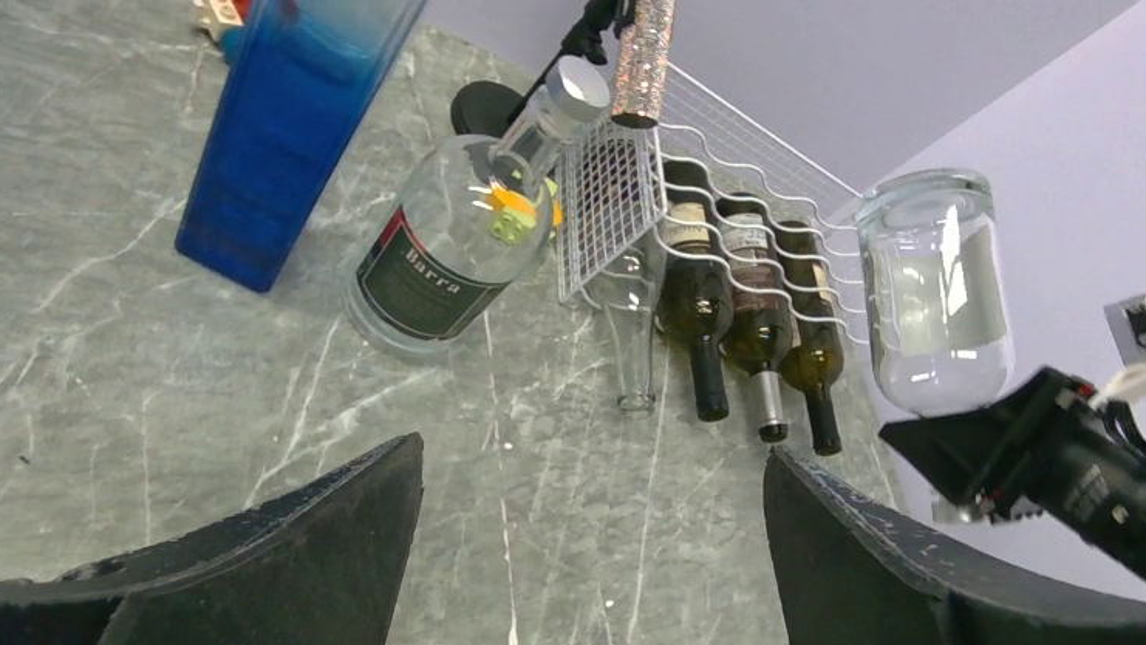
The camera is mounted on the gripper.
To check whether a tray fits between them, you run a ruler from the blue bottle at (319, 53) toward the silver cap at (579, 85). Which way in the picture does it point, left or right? right
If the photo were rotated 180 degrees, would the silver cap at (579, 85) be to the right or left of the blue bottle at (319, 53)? left
